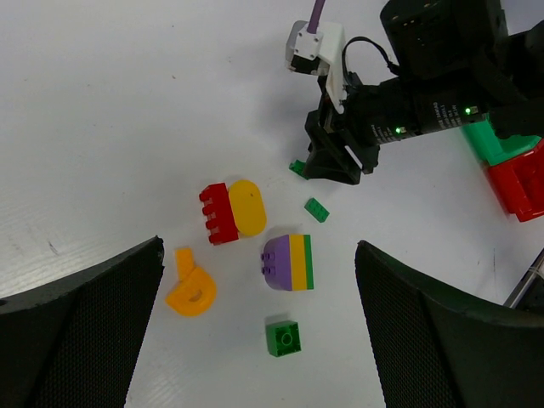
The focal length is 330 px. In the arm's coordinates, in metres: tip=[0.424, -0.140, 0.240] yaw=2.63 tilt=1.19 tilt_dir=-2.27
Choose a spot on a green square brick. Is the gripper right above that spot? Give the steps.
Green square brick: pixel (282, 335)
Spot straight below the gripper: (173, 273)
Gap right in the image ≈ 0.121 m
Gap up in the image ≈ -0.064 m
Image right, in the arm's axes = (cos(yaw), sin(yaw)) = (cos(2.63), sin(2.63)) = (-0.872, 0.490)
Image up, in the arm's axes = (-sin(yaw), cos(yaw)) = (-0.490, -0.872)
Move = gap right × image right + gap up × image up = 0.121 × (-0.872, 0.490) + (-0.064) × (-0.490, -0.872) = (-0.074, 0.115) m
New position = tip + move = (0.424, -0.140) + (-0.074, 0.115) = (0.350, -0.025) m
Distance to move = √((-0.074)² + 0.115²) = 0.137 m
Lined up (within 0.02 m)? 0.137 ≥ 0.02, so no
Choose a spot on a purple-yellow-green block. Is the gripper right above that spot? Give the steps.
Purple-yellow-green block: pixel (286, 257)
Spot straight below the gripper: (173, 273)
Gap right in the image ≈ 0.118 m
Gap up in the image ≈ 0.021 m
Image right, in the arm's axes = (cos(yaw), sin(yaw)) = (cos(2.63), sin(2.63)) = (-0.872, 0.490)
Image up, in the arm's axes = (-sin(yaw), cos(yaw)) = (-0.490, -0.872)
Move = gap right × image right + gap up × image up = 0.118 × (-0.872, 0.490) + 0.021 × (-0.490, -0.872) = (-0.113, 0.040) m
New position = tip + move = (0.424, -0.140) + (-0.113, 0.040) = (0.311, -0.100) m
Distance to move = √((-0.113)² + 0.040²) = 0.120 m
Lined up (within 0.02 m)? 0.120 ≥ 0.02, so no
